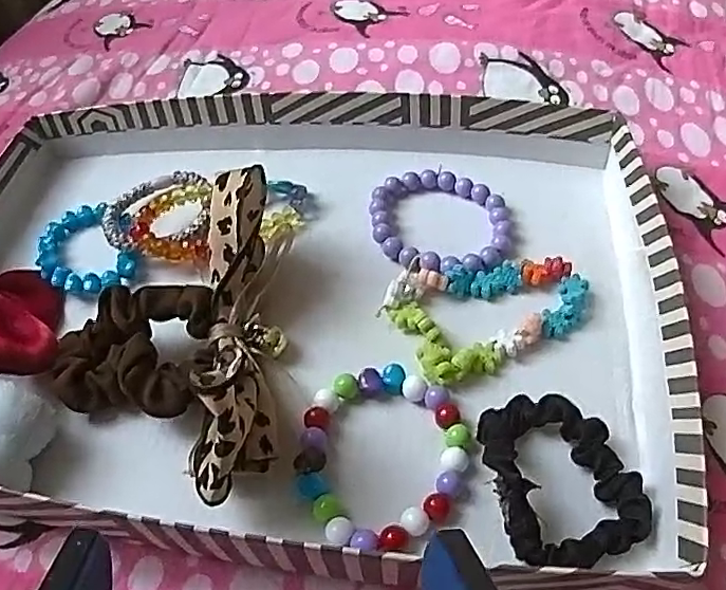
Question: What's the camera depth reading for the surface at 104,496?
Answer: 0.221 m

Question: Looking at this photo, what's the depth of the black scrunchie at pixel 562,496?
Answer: 0.213 m

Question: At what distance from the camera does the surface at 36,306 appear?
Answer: 0.271 m

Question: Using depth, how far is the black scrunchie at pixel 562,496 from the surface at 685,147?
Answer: 0.231 m

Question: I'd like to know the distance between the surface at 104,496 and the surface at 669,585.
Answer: 0.199 m

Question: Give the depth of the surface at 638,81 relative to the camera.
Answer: 0.362 m

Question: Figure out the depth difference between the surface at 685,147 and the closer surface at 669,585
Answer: 0.174 m

